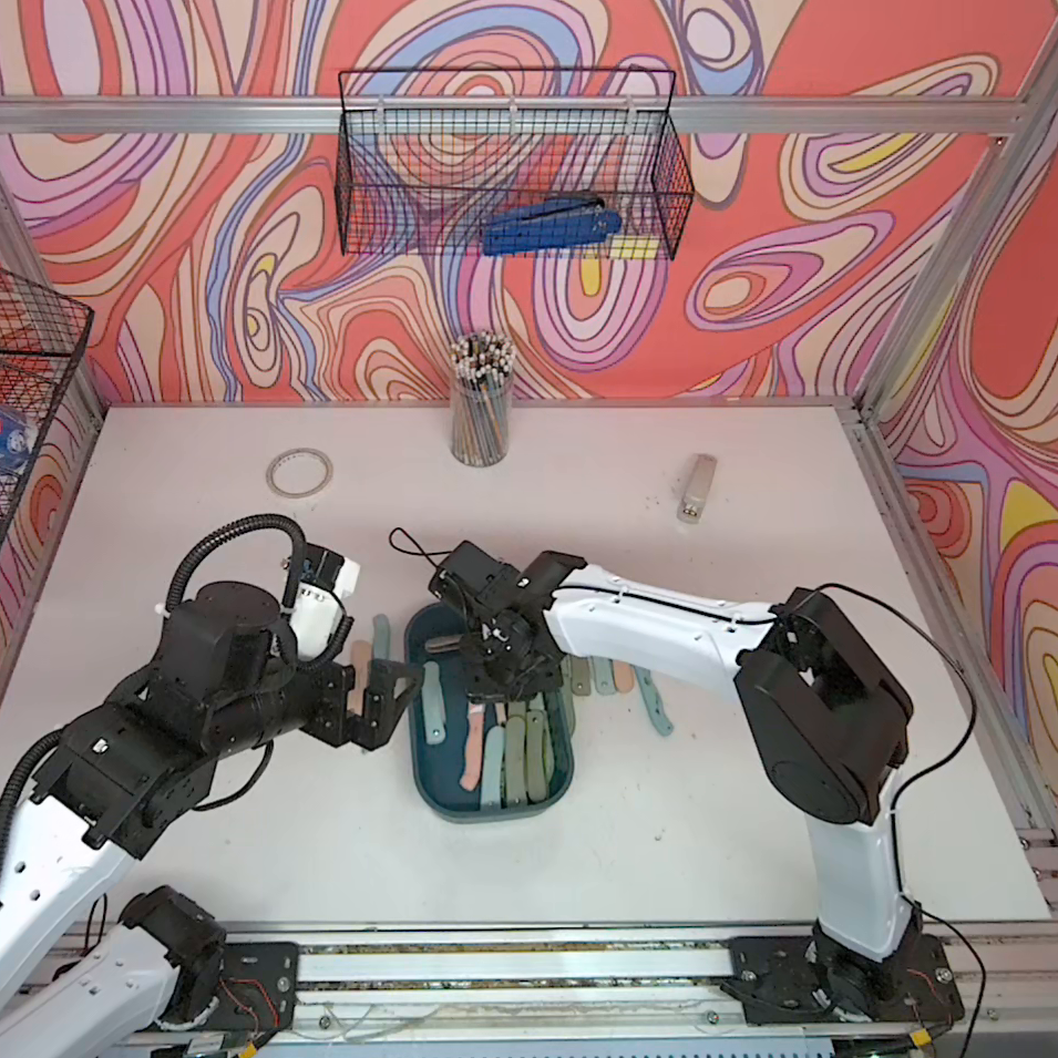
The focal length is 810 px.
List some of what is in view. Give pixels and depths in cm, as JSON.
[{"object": "masking tape roll", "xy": [299, 473], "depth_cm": 115.1}, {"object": "aluminium base rail", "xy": [383, 986], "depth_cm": 76.0}, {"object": "blue tool in basket", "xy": [588, 219], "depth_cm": 87.9}, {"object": "pencil holder cup", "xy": [481, 365], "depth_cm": 101.8}]
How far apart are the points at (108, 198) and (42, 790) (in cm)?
77.2
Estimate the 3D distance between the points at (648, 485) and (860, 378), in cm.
40.1
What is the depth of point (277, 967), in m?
0.754
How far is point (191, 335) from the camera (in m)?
1.170
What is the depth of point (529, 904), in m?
0.803
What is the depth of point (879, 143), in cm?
97.2
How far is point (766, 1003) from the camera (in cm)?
73.6
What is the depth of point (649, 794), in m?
0.872
